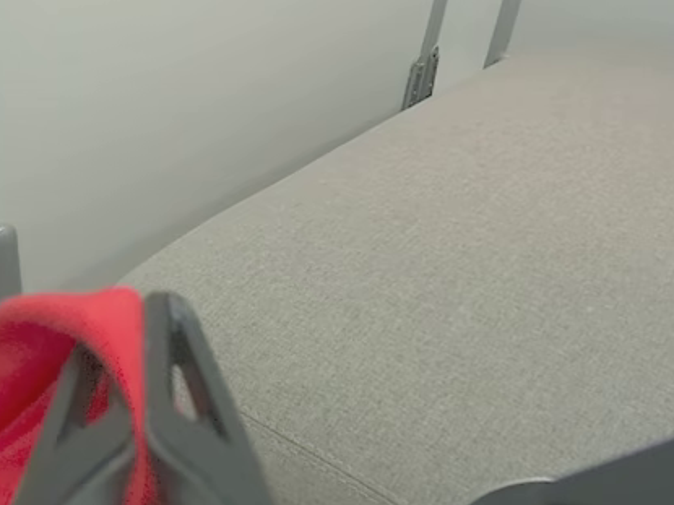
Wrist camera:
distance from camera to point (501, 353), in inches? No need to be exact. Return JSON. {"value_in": 21}
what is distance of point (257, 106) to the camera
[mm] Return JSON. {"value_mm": 1167}
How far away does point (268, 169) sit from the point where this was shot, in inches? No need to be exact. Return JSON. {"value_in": 50}
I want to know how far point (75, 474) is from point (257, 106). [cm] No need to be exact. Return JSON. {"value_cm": 112}
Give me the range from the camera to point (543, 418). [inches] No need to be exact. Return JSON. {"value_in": 19}
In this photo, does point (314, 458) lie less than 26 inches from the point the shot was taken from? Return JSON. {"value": true}
